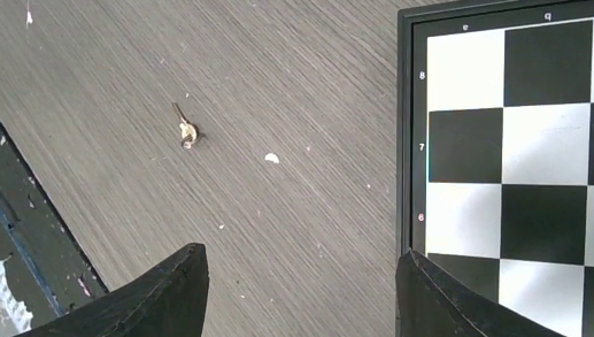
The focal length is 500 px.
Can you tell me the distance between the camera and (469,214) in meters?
0.237

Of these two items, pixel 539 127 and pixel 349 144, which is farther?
pixel 349 144

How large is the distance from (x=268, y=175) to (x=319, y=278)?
7.4 cm

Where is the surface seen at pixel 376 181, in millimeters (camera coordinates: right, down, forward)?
(46, 8, 284)

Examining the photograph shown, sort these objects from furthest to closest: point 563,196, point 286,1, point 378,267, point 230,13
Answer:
point 230,13 → point 286,1 → point 378,267 → point 563,196

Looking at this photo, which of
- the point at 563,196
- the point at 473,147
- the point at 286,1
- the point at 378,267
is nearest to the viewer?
the point at 563,196

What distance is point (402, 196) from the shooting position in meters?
0.253

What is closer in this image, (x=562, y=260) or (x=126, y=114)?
(x=562, y=260)

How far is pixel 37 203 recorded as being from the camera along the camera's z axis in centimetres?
45.0

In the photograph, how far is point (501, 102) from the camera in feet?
0.752

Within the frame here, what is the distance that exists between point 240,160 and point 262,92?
0.154 ft

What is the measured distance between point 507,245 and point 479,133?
0.054 m

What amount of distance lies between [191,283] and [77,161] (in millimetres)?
334

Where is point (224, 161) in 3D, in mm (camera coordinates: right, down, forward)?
(-49, -4, 340)

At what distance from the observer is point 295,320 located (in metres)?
0.314

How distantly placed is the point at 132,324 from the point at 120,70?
13.27 inches

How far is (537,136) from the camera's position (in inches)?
8.70

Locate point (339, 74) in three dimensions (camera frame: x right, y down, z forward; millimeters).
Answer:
(25, -55, 294)

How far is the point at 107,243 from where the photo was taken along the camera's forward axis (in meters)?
0.404

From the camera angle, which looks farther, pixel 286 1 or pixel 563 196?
pixel 286 1

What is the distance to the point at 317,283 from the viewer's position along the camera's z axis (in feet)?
1.000

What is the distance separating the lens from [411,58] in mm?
250

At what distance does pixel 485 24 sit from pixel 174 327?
19.7 cm
